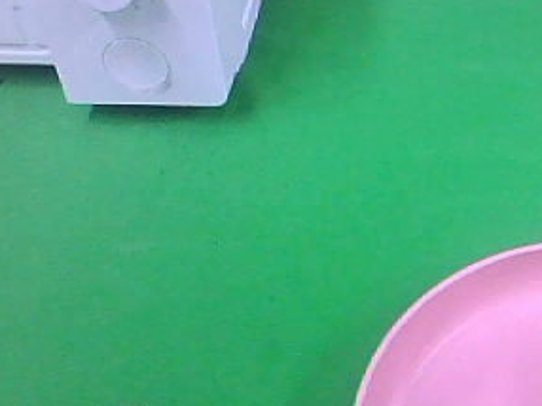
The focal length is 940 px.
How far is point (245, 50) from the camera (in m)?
0.567
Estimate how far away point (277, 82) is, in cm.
56.9
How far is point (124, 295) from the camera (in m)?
0.462
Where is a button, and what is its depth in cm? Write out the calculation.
Location: (135, 61)
Opposite edges: (105, 65), (169, 65)
Apparent size = 169 − 105 = 64 px
Real size ≈ 3.5 cm
Distance from the camera = focal length × real size / apparent size = 940 × 3.5 / 64 = 51.4 cm
